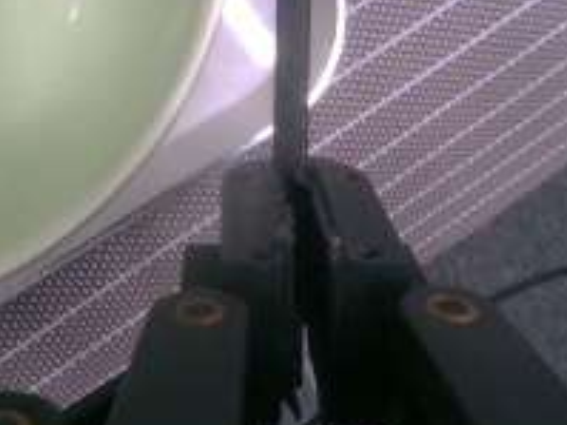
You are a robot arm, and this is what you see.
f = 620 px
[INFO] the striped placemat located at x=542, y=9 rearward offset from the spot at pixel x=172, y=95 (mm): 93
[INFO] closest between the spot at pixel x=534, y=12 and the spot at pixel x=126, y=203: spot at pixel x=126, y=203
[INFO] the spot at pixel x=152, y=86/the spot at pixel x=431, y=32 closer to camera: spot at pixel x=152, y=86
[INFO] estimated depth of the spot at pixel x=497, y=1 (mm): 172
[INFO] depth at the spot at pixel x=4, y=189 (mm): 103
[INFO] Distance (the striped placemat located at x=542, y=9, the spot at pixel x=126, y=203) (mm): 129
